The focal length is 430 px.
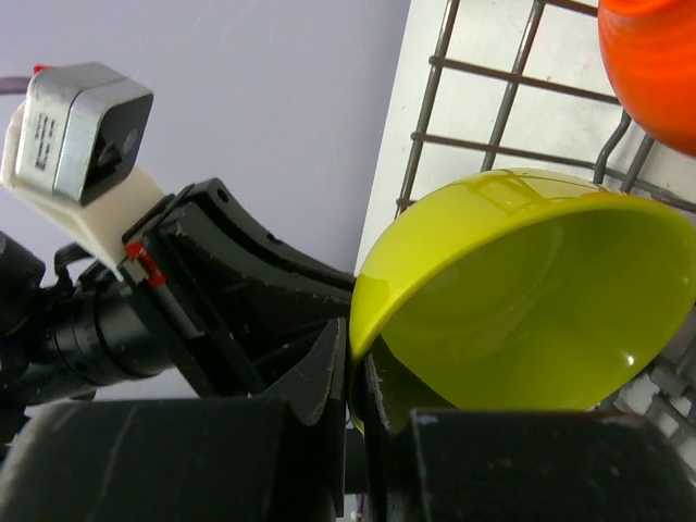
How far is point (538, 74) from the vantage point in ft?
0.829

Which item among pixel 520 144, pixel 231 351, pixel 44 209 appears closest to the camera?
pixel 44 209

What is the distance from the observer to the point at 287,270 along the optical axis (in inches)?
8.31

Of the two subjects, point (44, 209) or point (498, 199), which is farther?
point (44, 209)

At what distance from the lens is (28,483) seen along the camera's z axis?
1.20 inches

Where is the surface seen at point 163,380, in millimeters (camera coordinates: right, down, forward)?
(-291, 169, 641)

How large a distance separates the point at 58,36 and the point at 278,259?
1.431 feet

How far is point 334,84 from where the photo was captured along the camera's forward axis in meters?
0.521

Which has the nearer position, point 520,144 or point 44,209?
point 44,209

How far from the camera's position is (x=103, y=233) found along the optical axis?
16.7cm

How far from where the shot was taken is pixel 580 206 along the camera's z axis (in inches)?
4.06

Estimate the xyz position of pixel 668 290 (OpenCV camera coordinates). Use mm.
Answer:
(101, 7, 137)

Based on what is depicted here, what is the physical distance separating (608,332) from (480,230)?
94 millimetres

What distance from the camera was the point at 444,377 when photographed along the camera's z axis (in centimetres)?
17.3

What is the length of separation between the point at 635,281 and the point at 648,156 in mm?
65

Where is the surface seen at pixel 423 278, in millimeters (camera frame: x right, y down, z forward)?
(16, 3, 103)

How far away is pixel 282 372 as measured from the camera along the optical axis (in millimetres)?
206

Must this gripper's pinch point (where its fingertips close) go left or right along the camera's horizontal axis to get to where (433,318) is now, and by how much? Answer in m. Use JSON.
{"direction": "right", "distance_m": 0.033}

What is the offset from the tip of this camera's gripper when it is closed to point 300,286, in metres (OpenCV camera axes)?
(-0.024, -0.009, 0.048)

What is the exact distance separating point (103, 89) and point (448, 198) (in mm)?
128

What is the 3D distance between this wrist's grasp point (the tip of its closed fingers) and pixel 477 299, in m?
0.059

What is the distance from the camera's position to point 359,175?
1.913 feet

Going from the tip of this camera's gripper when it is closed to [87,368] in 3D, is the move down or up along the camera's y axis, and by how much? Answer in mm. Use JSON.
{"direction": "down", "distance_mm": 31}

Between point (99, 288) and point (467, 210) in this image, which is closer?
point (467, 210)

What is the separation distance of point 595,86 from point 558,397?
15.2cm

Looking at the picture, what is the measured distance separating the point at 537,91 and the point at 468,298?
15.4 cm

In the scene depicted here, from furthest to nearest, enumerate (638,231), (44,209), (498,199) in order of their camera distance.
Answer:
(44,209)
(638,231)
(498,199)
